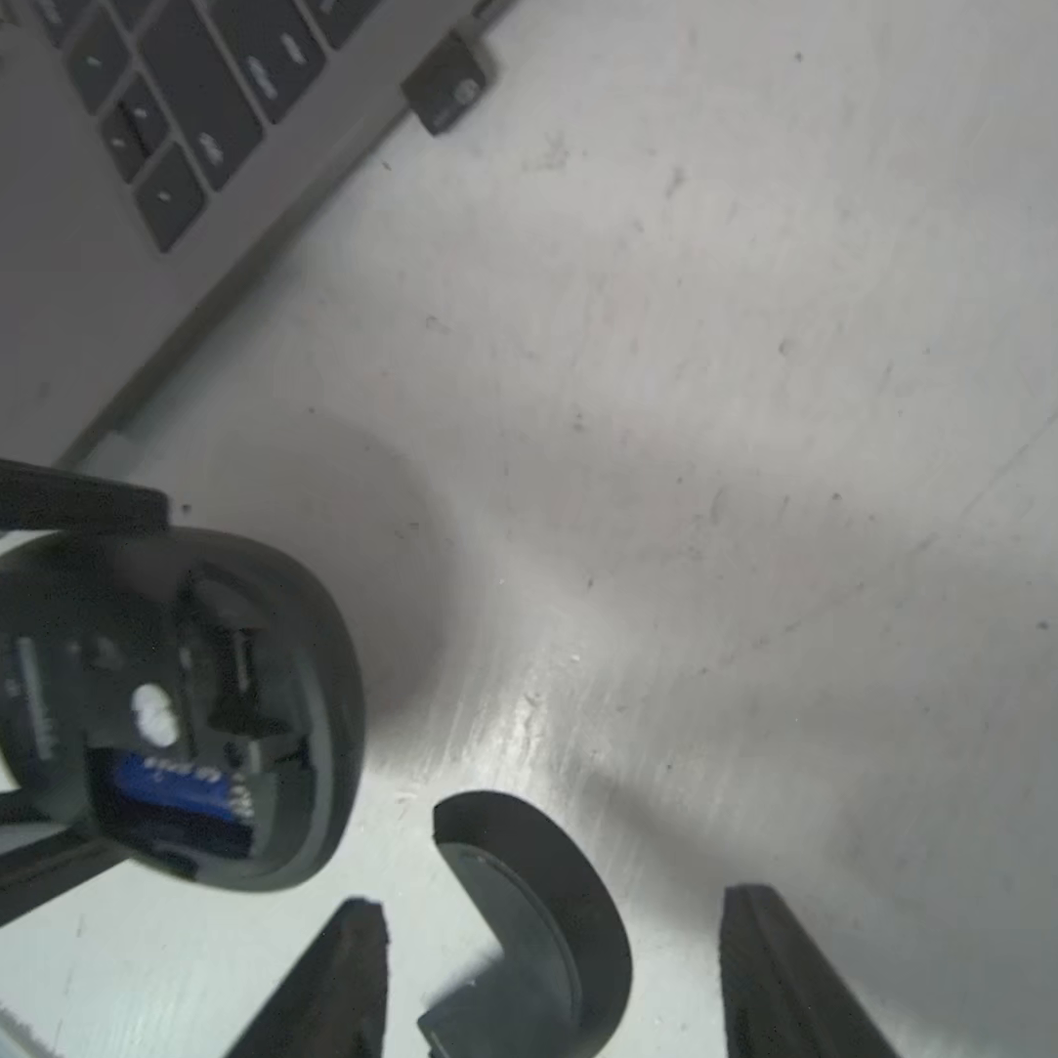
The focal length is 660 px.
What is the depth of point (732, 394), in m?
0.114
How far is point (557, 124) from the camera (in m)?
0.122
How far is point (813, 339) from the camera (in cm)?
11.0
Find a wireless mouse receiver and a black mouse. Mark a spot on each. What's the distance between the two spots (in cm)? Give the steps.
Wireless mouse receiver: at (447, 81), depth ≈ 12.7 cm
Black mouse: at (169, 710), depth ≈ 12.7 cm
Difference in the image plane ≈ 12.6 cm
Depth difference = 12.7 − 12.7 = 0.0 cm
Distance = √(difference in the image plane² + depth difference²) = √(12.6² + 0.0²) = 12.6 cm
